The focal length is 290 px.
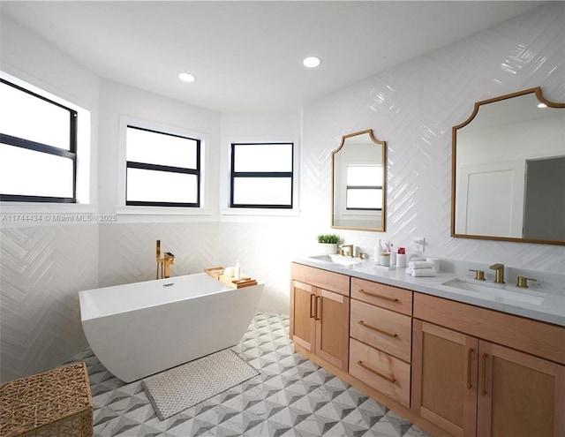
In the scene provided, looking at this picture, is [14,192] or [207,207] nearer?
[14,192]

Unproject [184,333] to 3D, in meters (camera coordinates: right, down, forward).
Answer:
(-0.83, 0.97, 2.42)

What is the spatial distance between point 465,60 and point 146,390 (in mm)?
3420

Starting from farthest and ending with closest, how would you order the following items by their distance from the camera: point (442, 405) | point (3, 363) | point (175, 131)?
point (175, 131), point (3, 363), point (442, 405)

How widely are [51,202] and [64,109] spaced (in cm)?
91

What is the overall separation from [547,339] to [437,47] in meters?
2.10

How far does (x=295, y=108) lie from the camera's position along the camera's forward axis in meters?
3.56

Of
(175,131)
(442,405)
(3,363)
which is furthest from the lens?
(175,131)

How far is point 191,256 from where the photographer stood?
3604mm

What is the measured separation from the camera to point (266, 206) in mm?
3816

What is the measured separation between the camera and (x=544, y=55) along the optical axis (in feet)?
5.81

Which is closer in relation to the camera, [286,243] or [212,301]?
[212,301]

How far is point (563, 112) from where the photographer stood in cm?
170

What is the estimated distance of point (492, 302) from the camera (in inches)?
57.4

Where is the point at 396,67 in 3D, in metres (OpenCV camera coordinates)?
(1.00, -1.33, 2.51)

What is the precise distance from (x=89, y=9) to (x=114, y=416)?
105 inches

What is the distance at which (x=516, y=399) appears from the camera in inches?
54.7

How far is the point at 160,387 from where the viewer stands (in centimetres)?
220

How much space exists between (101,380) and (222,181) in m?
2.47

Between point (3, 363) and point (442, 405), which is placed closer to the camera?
point (442, 405)

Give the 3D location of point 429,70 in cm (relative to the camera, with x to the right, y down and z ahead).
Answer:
(118, -119, 230)

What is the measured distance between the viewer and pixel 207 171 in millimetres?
3752

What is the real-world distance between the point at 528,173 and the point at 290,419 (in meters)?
2.21
